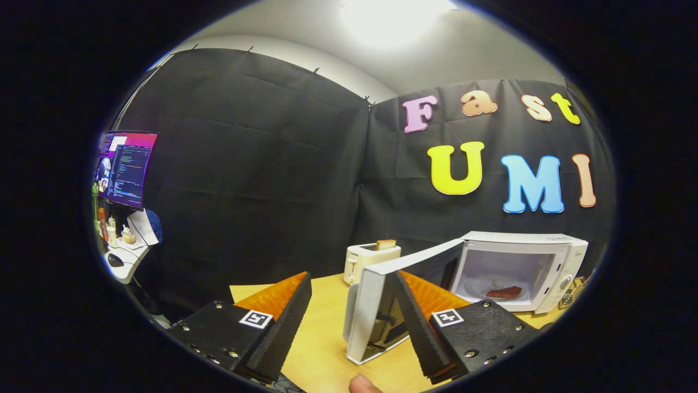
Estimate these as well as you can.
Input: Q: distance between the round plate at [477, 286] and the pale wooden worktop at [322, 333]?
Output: 47.6 centimetres
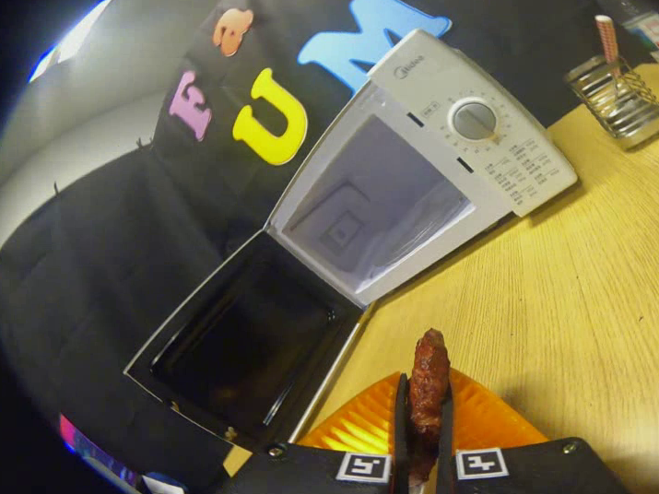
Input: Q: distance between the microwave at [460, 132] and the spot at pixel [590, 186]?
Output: 13.6 centimetres
